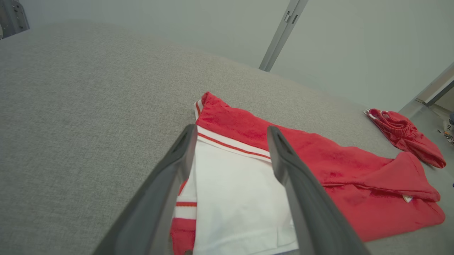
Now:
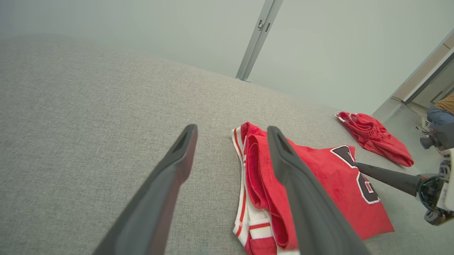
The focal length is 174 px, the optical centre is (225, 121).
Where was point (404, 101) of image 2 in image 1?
[426, 103]
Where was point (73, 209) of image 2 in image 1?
[133, 187]
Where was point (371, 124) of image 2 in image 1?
[404, 123]
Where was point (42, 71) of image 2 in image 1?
[87, 54]
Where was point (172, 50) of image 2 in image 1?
[197, 41]
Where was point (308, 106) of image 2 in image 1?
[337, 101]
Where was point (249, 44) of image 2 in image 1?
[274, 36]
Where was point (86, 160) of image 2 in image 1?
[140, 141]
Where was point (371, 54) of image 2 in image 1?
[400, 50]
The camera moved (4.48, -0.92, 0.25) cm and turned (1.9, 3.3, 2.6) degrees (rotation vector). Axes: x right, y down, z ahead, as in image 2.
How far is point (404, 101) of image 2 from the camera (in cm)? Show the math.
Same point in image 1: (426, 103)
Lens distortion: too large to triangulate
Depth by eye ≈ 306.9 cm
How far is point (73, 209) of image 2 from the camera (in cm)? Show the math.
Same point in image 1: (133, 187)
Lens distortion: too large to triangulate
Depth by eye ≈ 14.7 cm
